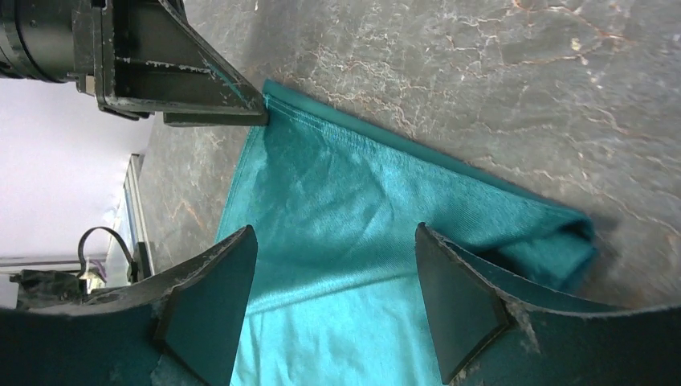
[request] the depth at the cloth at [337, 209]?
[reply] Around 7.8in
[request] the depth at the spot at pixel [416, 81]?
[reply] Around 6.6in
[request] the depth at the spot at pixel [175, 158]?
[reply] Around 17.8in
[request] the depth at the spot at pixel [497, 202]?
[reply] Around 5.1in
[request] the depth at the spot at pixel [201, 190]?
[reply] Around 14.6in
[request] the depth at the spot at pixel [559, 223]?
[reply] Around 4.5in
